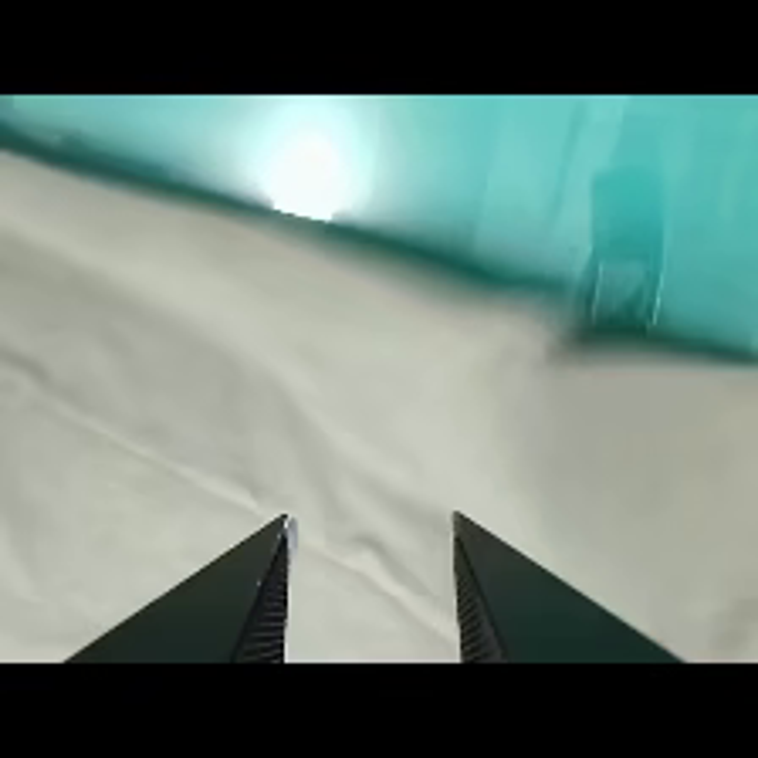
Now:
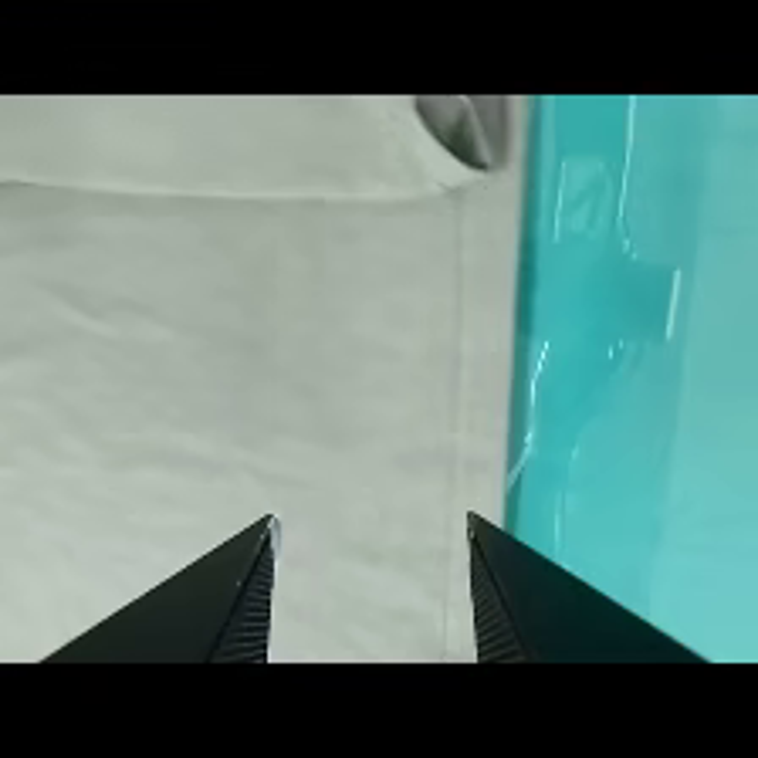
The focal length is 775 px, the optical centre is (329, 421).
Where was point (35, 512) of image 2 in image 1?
out of view
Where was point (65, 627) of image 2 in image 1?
out of view
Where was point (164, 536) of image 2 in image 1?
out of view
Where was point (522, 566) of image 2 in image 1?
on the gripper
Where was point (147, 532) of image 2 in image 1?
out of view
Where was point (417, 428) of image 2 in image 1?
out of view
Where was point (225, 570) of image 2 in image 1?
on the gripper
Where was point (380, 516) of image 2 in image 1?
out of view
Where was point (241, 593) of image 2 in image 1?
on the gripper
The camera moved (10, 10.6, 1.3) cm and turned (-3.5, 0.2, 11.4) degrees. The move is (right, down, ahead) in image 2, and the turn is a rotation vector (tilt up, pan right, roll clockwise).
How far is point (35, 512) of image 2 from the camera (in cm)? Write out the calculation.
Match in image 1: out of view, so can't triangulate
Estimated depth ≈ 33.8 cm
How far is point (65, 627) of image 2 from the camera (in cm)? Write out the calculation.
Match in image 1: out of view, so can't triangulate
Estimated depth ≈ 35.7 cm
